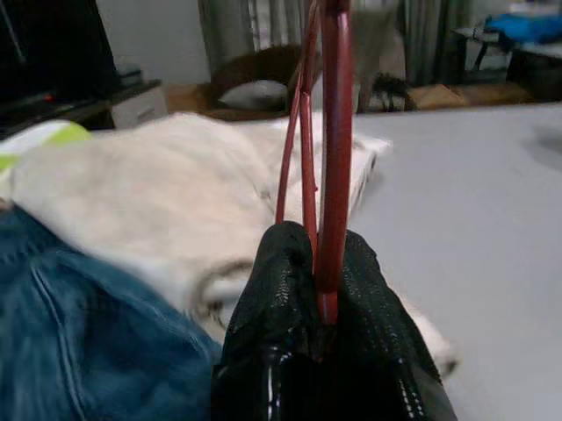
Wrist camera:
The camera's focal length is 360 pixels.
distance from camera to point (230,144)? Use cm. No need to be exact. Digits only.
36

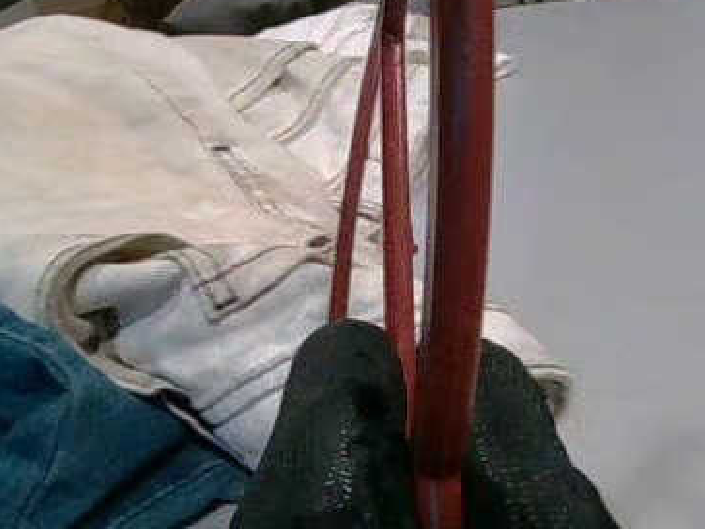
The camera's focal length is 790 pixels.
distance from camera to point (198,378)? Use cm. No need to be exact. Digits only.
21

